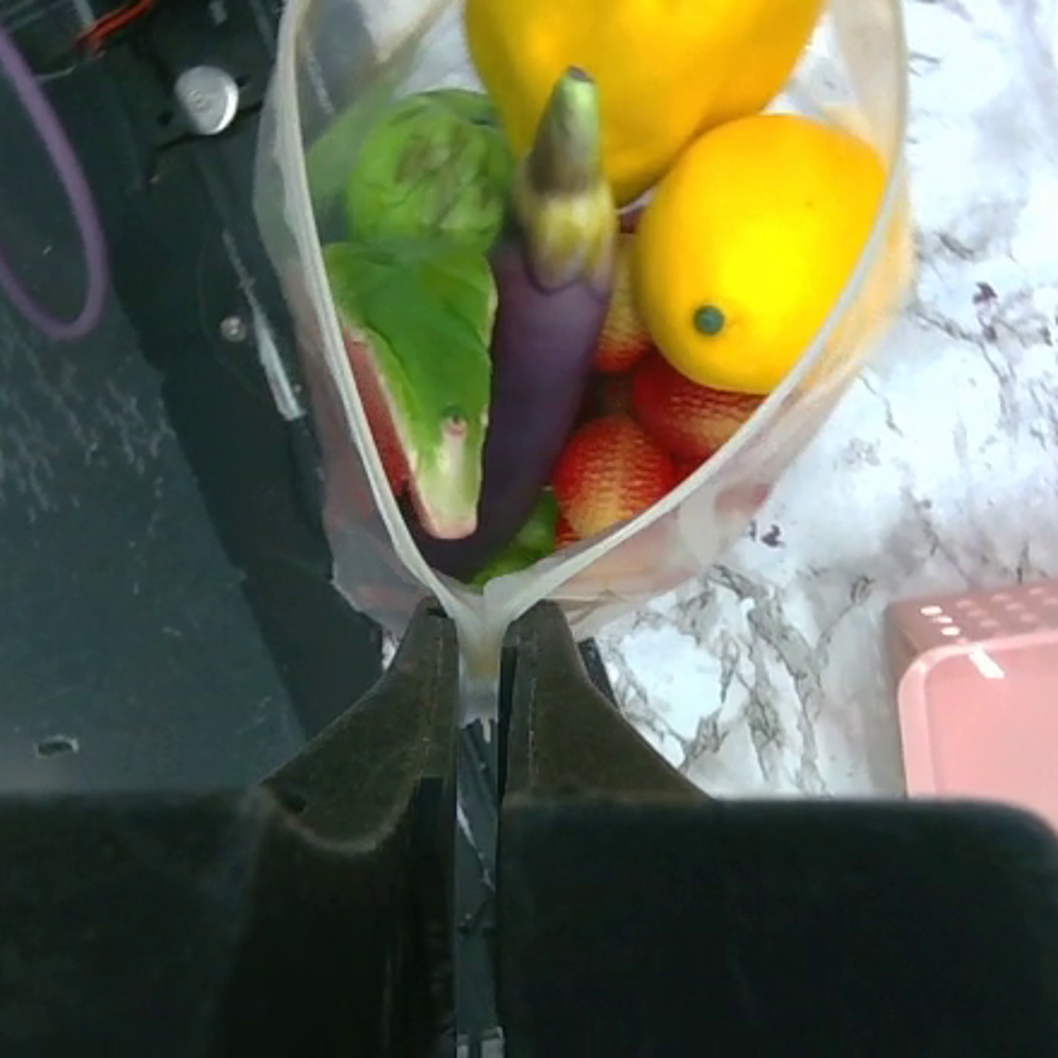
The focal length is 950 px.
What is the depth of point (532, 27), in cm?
21.1
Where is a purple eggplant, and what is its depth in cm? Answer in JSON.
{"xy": [549, 265], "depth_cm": 20.3}
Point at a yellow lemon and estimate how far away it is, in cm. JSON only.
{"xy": [688, 6], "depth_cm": 19.6}
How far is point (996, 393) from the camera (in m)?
0.402
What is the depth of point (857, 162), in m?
0.208
